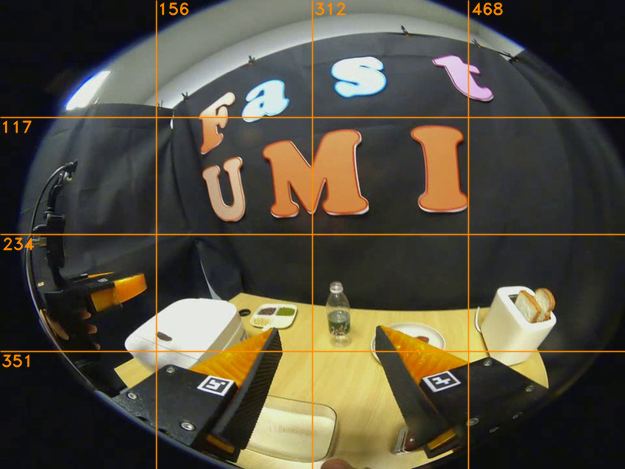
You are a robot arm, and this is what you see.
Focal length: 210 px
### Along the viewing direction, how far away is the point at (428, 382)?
I'd estimate 5.8 centimeters.

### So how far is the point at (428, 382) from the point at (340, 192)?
Around 62.8 centimeters.

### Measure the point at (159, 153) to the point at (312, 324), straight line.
About 109.9 centimeters.

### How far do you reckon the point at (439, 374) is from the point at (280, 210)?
I get 72.6 centimeters.

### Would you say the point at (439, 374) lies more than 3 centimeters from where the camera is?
Yes

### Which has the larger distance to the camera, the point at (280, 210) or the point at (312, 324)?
The point at (280, 210) sits farther back.

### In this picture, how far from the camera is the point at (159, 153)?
Depth: 74.3 centimeters.

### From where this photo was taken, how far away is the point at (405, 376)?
Maybe 7.2 centimeters.

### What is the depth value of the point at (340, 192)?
Somewhere near 64.3 centimeters.

